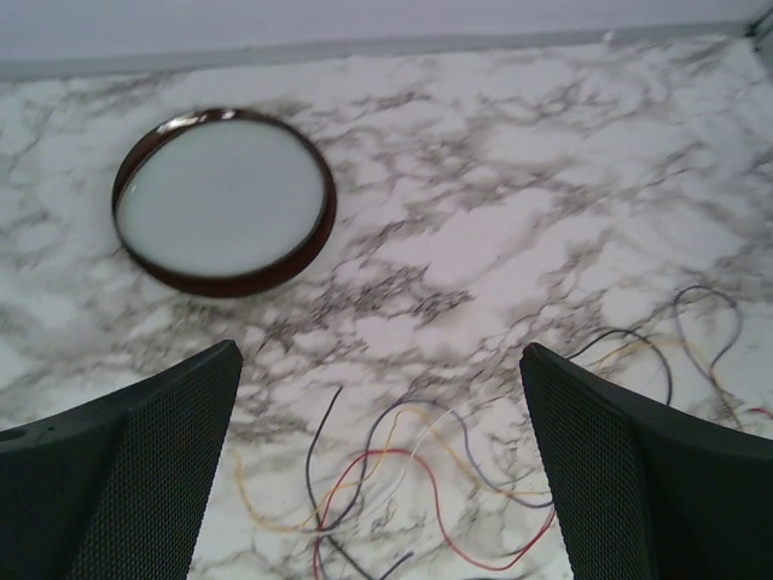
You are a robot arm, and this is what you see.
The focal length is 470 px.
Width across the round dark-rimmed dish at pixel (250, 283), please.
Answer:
Just about 200 millimetres.
